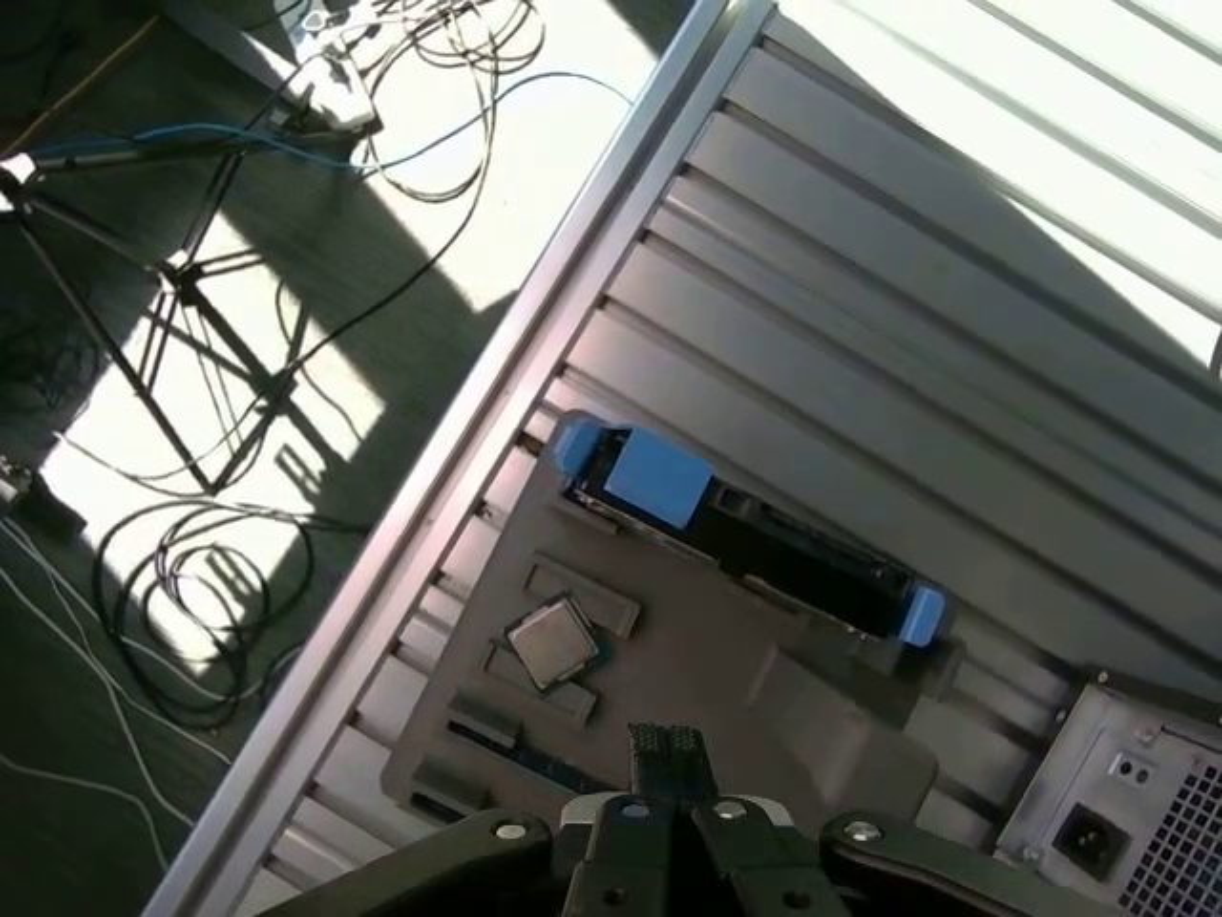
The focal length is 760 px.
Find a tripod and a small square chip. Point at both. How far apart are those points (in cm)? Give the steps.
Tripod: at (176, 272), depth ≈ 119.6 cm
Small square chip: at (554, 640), depth ≈ 35.2 cm
Difference in the image plane ≈ 77.6 cm
Depth difference = 119.6 - 35.2 = 84.4 cm
Distance = √(difference in the image plane² + depth difference²) = √(77.6² + 84.4²) = 114.7 cm
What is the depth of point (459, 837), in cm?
10.3
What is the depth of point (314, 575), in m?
1.206
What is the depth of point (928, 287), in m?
0.383
